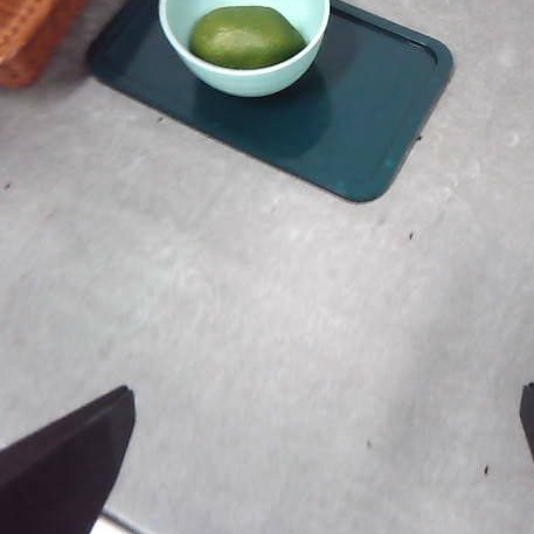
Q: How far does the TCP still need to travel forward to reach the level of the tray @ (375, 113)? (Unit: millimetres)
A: 337 mm from the fingertips.
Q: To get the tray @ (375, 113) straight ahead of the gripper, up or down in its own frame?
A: Go up.
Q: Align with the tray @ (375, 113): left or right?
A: Right!
